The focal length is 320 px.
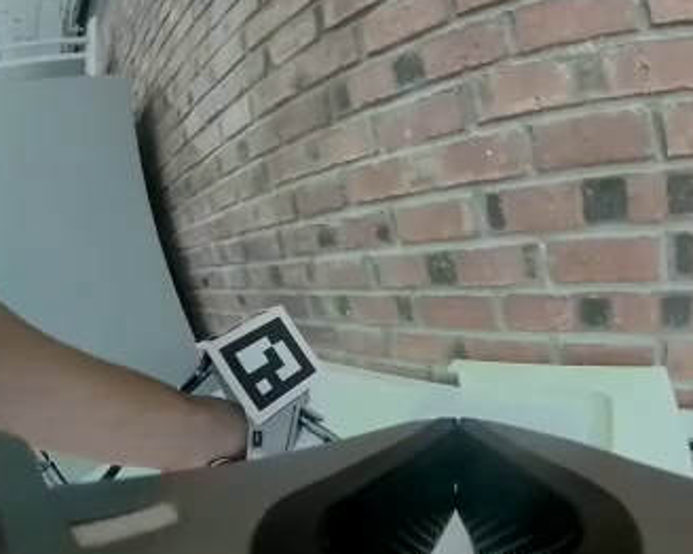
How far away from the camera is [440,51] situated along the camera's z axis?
0.28 meters

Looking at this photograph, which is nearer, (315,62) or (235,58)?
(315,62)

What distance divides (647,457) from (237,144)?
28.31 inches

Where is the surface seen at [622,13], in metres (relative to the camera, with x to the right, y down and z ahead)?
(0.209, -0.232, 0.153)

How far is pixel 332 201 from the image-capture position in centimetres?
46.2

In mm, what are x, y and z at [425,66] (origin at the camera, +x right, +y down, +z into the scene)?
(71, -227, 301)

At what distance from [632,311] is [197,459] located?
382 mm

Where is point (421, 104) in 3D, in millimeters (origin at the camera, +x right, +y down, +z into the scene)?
(72, -189, 319)

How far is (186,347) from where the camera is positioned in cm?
90.7

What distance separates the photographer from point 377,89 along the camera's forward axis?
1.154 feet

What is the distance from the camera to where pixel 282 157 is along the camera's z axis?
0.51m

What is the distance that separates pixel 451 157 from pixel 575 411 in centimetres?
29.5

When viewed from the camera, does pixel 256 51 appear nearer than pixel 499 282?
No

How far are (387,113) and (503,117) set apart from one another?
0.463 feet

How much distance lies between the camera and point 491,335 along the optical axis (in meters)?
0.35

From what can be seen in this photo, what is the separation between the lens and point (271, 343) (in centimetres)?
24.3

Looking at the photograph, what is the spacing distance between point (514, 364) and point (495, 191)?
0.20 metres

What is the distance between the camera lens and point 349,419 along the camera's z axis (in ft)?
1.39

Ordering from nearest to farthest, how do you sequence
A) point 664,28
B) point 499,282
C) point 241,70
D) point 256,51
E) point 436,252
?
1. point 664,28
2. point 499,282
3. point 436,252
4. point 256,51
5. point 241,70

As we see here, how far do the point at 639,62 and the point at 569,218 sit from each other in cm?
16.0

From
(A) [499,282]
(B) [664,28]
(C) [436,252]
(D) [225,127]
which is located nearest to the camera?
(B) [664,28]

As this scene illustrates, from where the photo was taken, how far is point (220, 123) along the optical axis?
0.61m

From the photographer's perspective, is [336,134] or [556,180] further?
[336,134]
